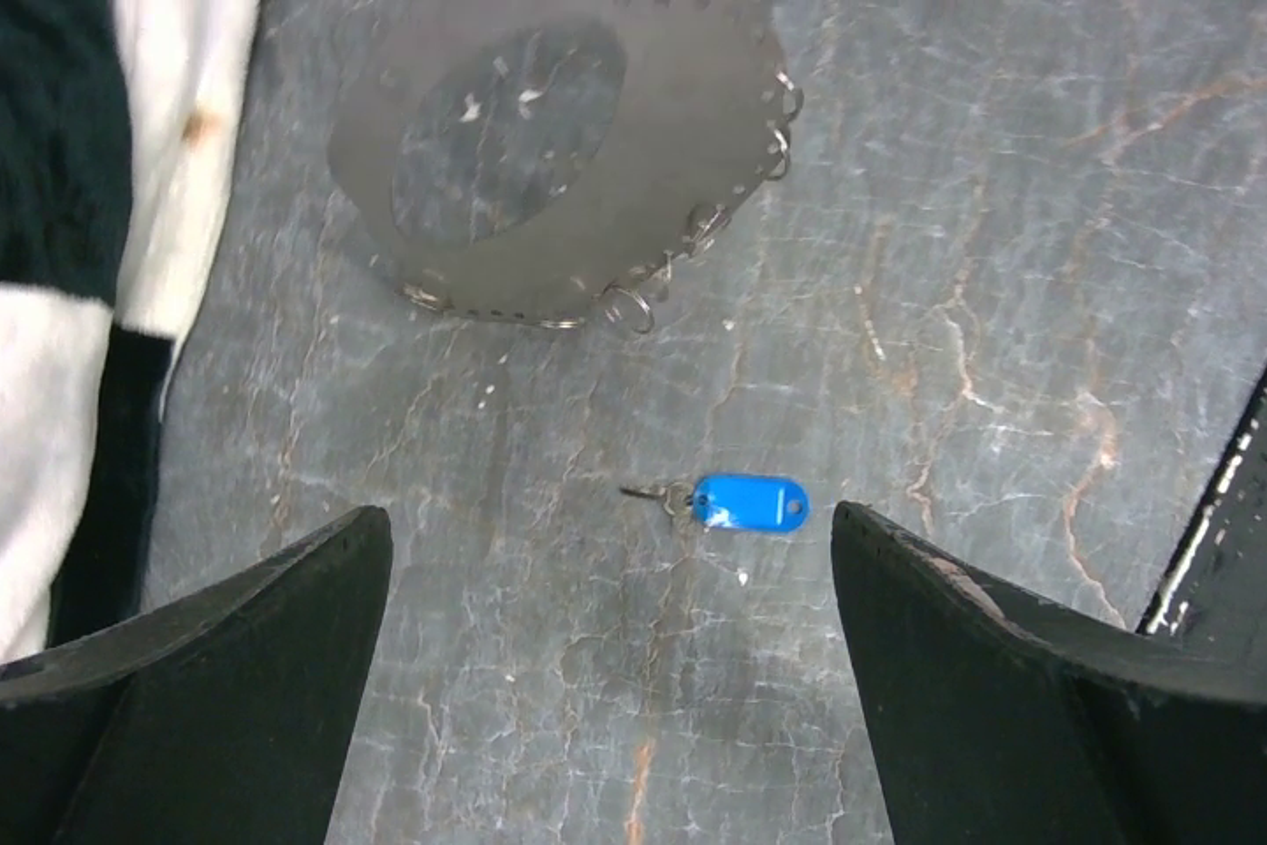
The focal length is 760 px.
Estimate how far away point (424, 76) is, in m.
0.319
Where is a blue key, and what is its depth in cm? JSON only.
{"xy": [743, 502], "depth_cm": 31.4}
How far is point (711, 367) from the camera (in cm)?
31.8
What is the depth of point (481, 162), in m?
0.319
